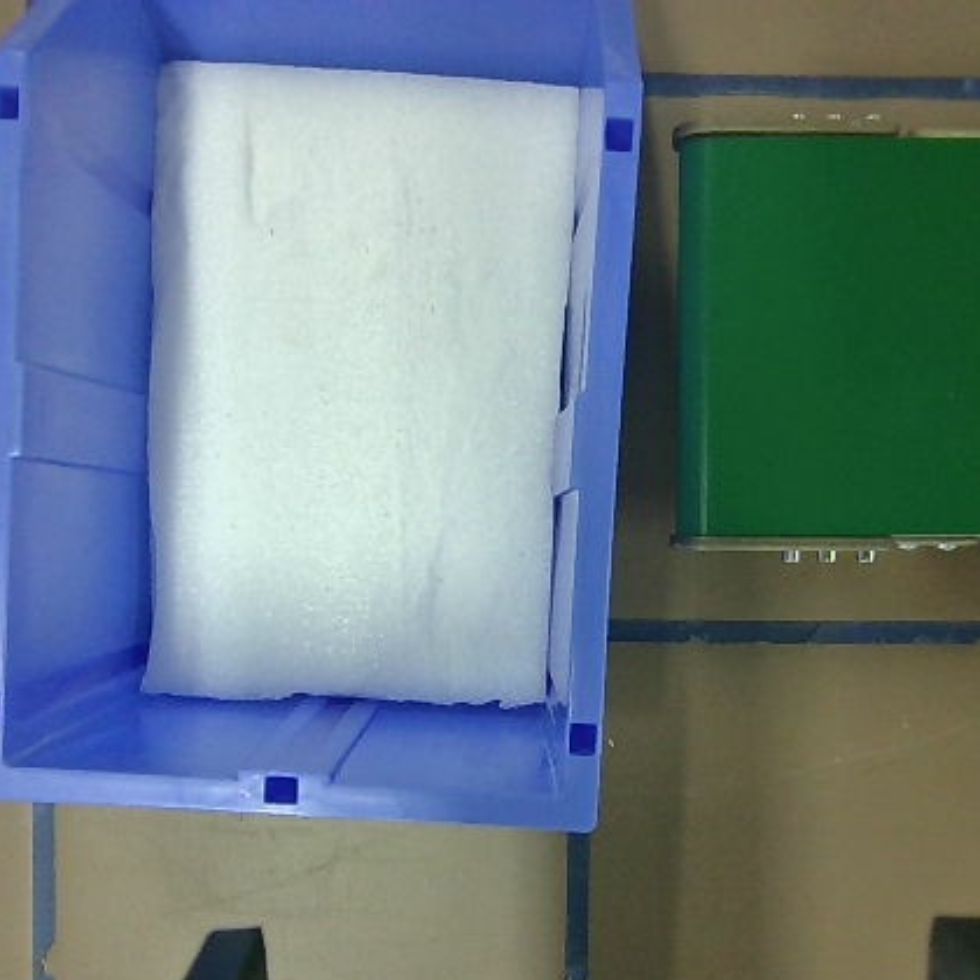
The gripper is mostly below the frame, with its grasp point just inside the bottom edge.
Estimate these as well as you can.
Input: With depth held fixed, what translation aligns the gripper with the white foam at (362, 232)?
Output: Left: 73 mm; up: 160 mm.
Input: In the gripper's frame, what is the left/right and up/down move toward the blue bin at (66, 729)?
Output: Left: 169 mm; down: 26 mm.
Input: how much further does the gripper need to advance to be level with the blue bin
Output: 218 mm.
